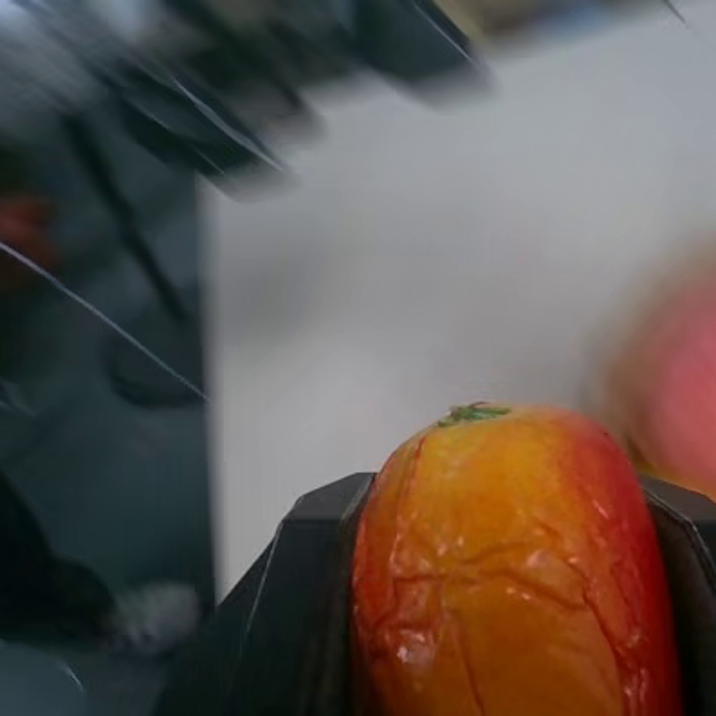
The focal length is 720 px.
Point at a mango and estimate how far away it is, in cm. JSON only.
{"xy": [509, 632], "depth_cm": 6.2}
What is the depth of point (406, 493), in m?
0.073
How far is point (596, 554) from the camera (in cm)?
6.7
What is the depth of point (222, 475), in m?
0.351
